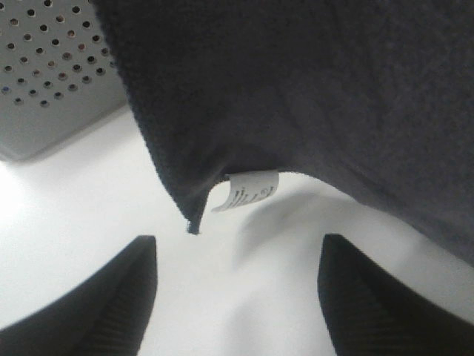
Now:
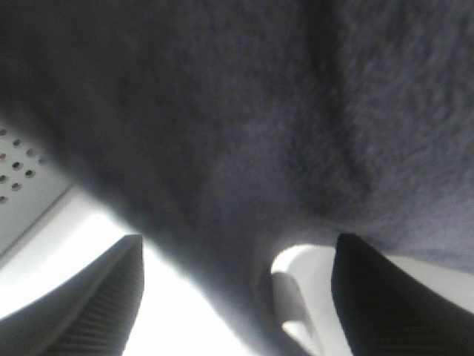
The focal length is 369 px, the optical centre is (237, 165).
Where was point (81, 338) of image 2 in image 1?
on the gripper
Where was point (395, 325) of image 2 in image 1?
on the gripper
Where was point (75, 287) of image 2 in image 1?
on the gripper
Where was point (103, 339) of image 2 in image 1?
on the gripper
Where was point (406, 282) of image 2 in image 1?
on the gripper
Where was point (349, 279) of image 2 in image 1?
on the gripper
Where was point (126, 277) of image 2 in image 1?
on the gripper
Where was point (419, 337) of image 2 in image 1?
on the gripper
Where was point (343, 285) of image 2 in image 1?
on the gripper
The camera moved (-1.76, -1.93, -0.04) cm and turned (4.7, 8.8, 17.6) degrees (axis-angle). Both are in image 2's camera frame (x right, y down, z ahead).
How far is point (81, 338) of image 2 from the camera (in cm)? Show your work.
Match in image 1: it moves with the camera, so can't triangulate
Depth ≈ 7.7 cm
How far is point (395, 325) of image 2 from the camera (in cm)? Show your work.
Match in image 1: it moves with the camera, so can't triangulate
Depth ≈ 8.1 cm
